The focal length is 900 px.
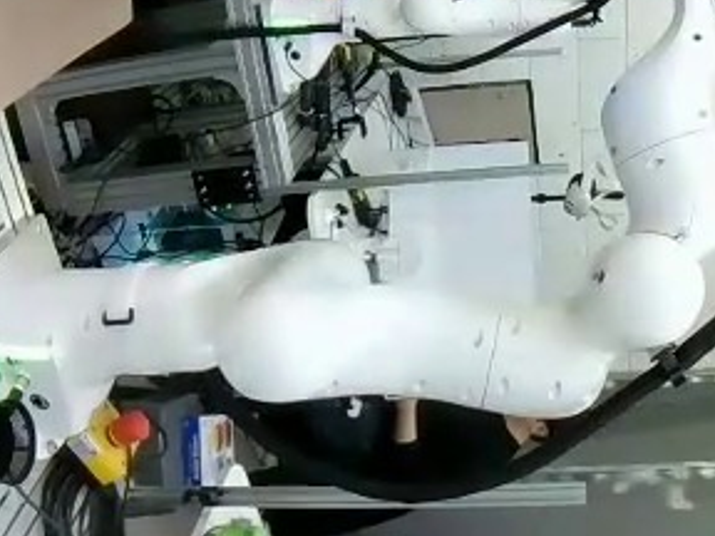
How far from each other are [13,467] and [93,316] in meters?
0.17

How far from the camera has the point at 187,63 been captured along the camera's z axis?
1866 millimetres

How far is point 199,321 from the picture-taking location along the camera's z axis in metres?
0.86

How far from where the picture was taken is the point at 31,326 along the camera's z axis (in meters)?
0.89

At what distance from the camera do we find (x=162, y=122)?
7.774ft

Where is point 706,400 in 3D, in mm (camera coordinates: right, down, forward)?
(1987, 750, 4841)

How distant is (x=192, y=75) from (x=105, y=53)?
306 mm

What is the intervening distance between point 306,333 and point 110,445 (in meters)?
0.39

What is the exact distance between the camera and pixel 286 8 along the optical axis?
5.897 ft

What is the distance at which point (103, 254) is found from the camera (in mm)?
2513

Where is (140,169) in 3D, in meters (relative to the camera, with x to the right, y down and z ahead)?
(-0.533, -0.242, 2.158)

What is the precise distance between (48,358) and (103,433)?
182 mm

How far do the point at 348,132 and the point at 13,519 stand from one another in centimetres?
142.4

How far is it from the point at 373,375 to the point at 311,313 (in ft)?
0.26

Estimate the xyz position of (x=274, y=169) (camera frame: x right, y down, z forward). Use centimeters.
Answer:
(-18.3, -21.4, 195.4)

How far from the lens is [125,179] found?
2108mm

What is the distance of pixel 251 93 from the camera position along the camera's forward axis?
1.88 m

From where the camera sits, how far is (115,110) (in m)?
2.22
